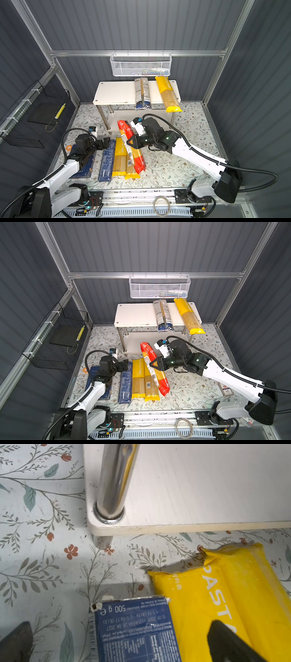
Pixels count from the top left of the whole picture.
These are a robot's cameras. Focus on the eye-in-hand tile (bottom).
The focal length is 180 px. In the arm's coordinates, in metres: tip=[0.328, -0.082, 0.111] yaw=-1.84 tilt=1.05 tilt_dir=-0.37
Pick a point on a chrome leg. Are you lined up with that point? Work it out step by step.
Chrome leg: pixel (122, 451)
Spot straight below the gripper: (105, 637)
Offset right in the image ≈ -0.005 m, after correcting for the viewing angle (in raw pixels, the point is right of the landing spot)
Offset up in the image ≈ 0.087 m
Image right, in the arm's axes = (cos(yaw), sin(yaw)) = (cos(-1.84), sin(-1.84)) = (-0.266, -0.964)
Image up, in the arm's axes = (-sin(yaw), cos(yaw)) = (0.964, -0.266)
Move = offset right · image right + offset up · image up = -0.005 · (-0.266, -0.964) + 0.087 · (0.964, -0.266) = (0.085, -0.018) m
Goal = tip + move = (0.328, -0.082) + (0.085, -0.018) = (0.413, -0.100) m
Length of the move = √(0.085² + (-0.018)²) = 0.087 m
Lined up (within 0.02 m)? 0.087 ≥ 0.02, so no
